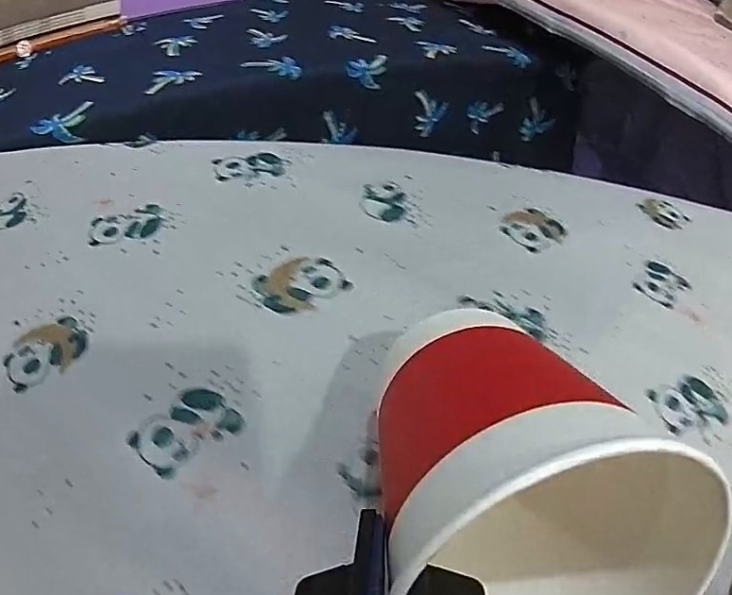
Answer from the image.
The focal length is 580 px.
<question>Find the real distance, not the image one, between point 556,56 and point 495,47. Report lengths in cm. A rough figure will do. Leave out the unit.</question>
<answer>7</answer>
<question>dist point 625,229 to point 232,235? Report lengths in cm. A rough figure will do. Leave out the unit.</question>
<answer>20</answer>
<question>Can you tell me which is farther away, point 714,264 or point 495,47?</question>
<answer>point 495,47</answer>
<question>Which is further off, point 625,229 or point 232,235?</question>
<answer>point 625,229</answer>
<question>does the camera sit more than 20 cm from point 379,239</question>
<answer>yes</answer>
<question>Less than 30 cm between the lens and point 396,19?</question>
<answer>no</answer>
